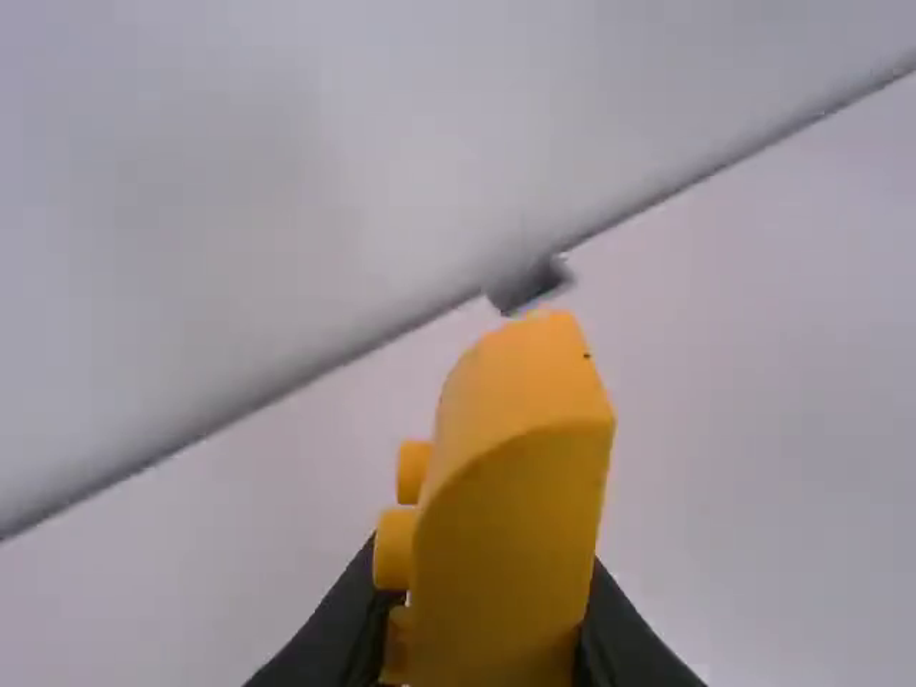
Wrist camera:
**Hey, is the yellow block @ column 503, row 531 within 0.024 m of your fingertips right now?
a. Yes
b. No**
b

